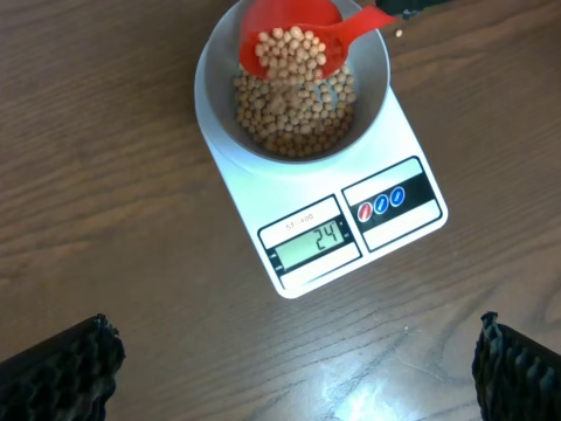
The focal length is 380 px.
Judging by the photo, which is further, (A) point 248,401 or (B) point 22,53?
(B) point 22,53

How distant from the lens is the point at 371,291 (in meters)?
0.312

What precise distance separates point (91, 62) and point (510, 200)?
0.378 metres

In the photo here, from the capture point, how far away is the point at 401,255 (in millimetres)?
313

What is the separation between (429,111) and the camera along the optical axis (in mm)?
321

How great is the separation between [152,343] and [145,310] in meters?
0.027

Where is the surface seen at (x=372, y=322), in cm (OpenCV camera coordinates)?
(7.6, 9.2, 31.0)

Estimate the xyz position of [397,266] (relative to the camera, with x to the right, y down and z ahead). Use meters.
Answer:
(0.098, 0.046, 0.313)

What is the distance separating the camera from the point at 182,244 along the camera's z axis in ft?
1.049

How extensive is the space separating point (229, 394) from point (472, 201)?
0.849 ft

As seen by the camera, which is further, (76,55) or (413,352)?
(76,55)

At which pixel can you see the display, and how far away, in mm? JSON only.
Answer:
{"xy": [313, 239], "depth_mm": 298}

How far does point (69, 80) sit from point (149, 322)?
21.7cm

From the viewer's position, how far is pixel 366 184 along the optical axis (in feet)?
0.975

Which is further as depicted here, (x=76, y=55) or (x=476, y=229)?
(x=76, y=55)

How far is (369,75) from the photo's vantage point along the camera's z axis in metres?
0.261

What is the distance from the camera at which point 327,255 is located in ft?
0.979

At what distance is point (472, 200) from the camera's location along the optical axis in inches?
12.38
